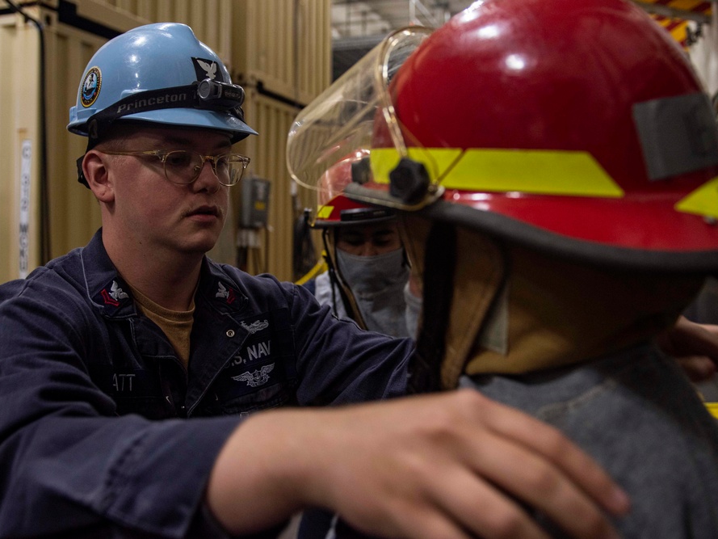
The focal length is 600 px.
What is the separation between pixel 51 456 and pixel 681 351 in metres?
1.14

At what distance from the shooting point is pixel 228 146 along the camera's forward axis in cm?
198

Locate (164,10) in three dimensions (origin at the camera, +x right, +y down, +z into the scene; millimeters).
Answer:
(-1245, -1655, 3862)

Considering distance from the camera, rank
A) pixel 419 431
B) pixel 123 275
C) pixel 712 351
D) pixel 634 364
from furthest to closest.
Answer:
pixel 123 275 > pixel 712 351 > pixel 634 364 > pixel 419 431

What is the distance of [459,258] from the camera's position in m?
0.88

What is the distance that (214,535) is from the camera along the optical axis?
2.47 feet

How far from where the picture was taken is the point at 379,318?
9.39ft

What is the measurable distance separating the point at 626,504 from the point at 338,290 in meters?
2.51

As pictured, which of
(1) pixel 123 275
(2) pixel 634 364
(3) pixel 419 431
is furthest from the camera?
(1) pixel 123 275

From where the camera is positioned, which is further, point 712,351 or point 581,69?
point 712,351

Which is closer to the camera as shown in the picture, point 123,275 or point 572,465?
point 572,465

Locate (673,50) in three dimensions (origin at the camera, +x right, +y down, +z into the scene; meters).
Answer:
(0.45, -0.31, 0.85)

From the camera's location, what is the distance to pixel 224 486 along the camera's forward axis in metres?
0.73

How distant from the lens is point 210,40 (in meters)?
4.35

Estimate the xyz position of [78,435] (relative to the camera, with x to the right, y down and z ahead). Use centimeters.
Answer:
(-41, 24, 88)

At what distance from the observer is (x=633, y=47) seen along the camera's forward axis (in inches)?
32.2

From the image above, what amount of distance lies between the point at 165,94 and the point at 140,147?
0.17 metres

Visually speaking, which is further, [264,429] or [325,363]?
[325,363]

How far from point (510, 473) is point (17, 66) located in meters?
3.27

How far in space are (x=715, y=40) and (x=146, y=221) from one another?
331 inches

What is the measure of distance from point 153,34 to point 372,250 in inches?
51.3

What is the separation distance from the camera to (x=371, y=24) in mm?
12201

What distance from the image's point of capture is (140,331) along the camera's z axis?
1.65m
